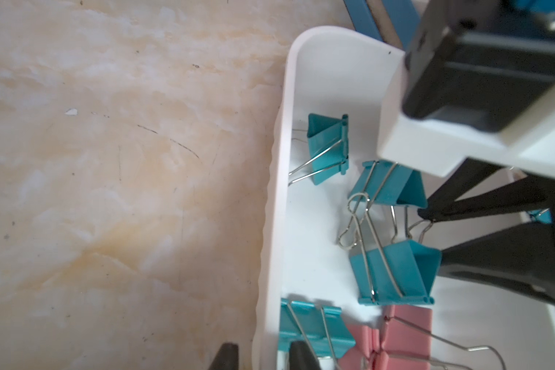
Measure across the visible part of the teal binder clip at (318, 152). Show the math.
Actual size ≈ 5.0 cm
Endpoints: (318, 115), (318, 183)
Size in pixels = 183 - 115 = 68 px
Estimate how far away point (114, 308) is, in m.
0.136
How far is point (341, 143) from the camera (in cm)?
16.2
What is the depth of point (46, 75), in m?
0.171
